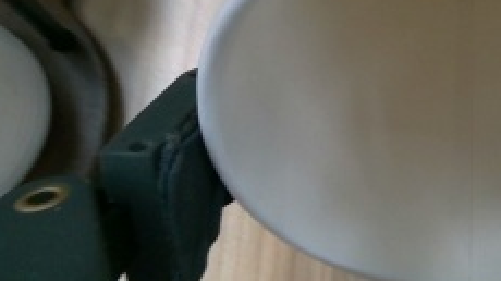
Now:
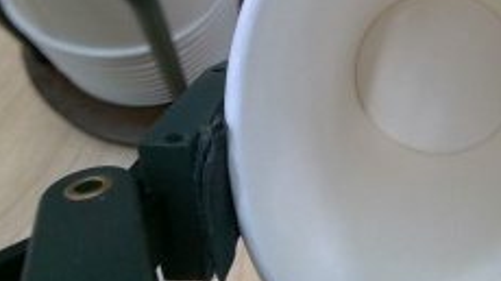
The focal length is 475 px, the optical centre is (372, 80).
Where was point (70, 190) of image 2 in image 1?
on the gripper
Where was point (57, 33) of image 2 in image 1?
out of view
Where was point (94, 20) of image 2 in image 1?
out of view
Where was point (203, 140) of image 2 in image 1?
on the gripper
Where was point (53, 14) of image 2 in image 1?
out of view
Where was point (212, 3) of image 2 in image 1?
out of view
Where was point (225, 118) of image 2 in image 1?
on the gripper
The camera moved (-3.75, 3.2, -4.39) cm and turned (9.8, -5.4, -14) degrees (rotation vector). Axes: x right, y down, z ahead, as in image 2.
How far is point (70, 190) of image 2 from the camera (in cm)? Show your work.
In image 1: it moves with the camera, so can't triangulate
Depth by eye ≈ 6.4 cm
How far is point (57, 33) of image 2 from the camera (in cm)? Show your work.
In image 1: out of view, so can't triangulate
Depth by eye ≈ 14.6 cm
